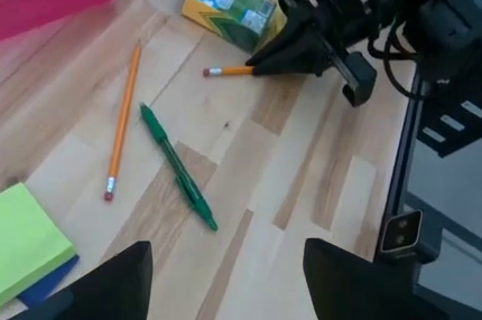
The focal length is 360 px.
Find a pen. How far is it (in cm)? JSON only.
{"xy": [187, 187], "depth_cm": 33.9}
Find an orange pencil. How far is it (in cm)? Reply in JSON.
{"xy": [136, 54], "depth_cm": 38.9}
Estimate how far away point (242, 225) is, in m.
0.347
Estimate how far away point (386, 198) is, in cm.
41.4
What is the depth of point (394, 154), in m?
0.447
